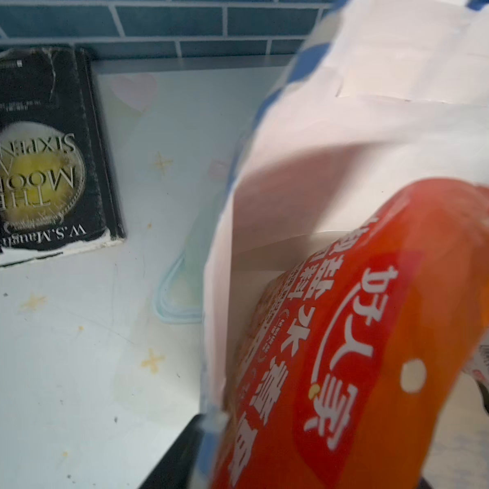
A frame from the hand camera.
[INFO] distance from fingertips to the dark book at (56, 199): 32.0 cm
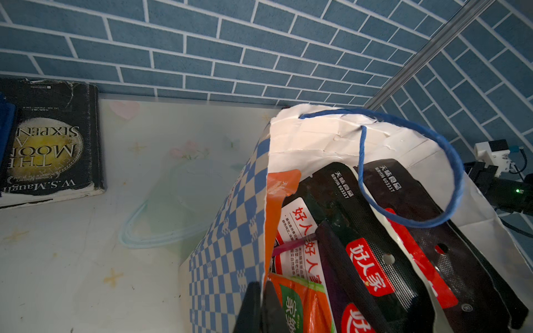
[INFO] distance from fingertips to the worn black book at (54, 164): 37.7 cm
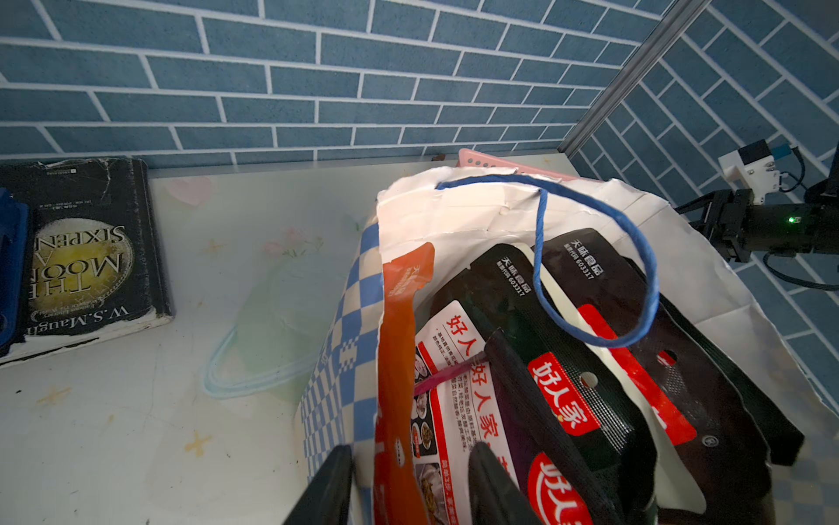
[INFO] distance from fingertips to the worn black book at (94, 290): 38.9 cm
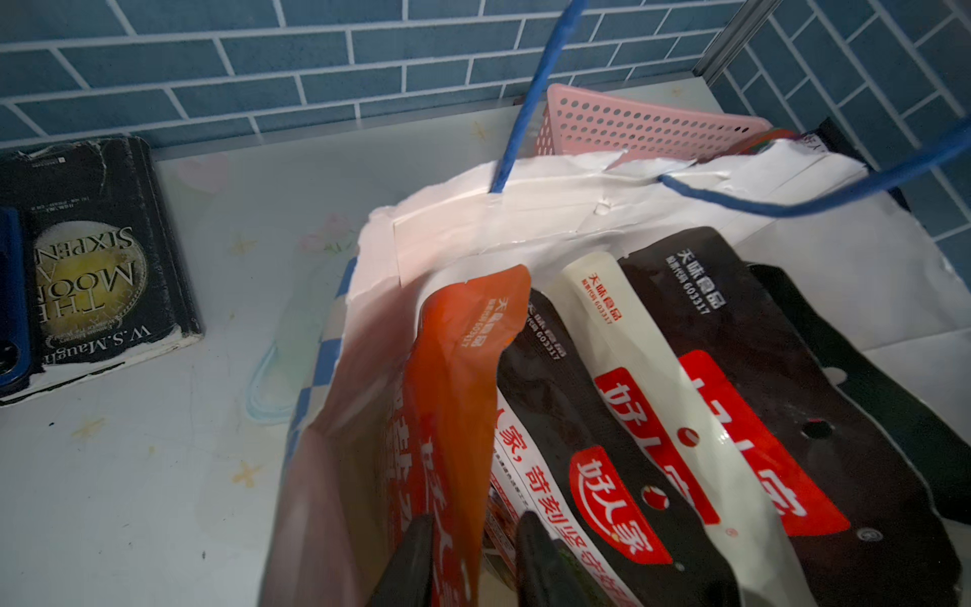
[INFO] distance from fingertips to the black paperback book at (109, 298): 39.2 cm
